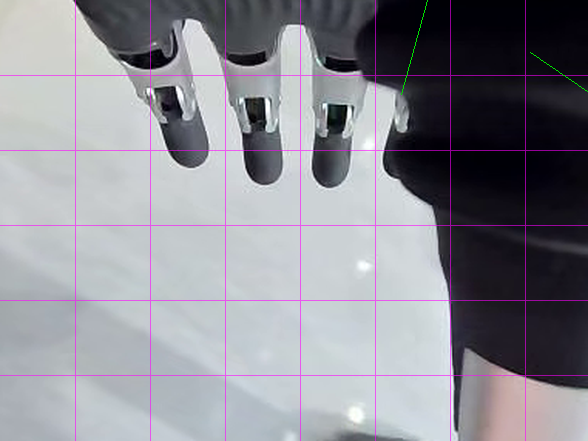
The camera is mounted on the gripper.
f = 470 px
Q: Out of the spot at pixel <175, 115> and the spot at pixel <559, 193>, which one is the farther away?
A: The spot at pixel <175, 115>
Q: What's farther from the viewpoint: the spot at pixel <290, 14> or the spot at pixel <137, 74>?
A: The spot at pixel <137, 74>
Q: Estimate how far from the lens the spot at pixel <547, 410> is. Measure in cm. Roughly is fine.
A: 7 cm
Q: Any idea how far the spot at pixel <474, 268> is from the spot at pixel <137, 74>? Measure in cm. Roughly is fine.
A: 10 cm
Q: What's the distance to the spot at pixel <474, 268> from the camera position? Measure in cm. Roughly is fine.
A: 6 cm
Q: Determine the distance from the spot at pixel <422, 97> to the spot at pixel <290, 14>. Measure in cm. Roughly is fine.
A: 4 cm
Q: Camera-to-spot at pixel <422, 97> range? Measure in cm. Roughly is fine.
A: 5 cm
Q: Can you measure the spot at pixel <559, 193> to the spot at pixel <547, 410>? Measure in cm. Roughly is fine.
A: 4 cm
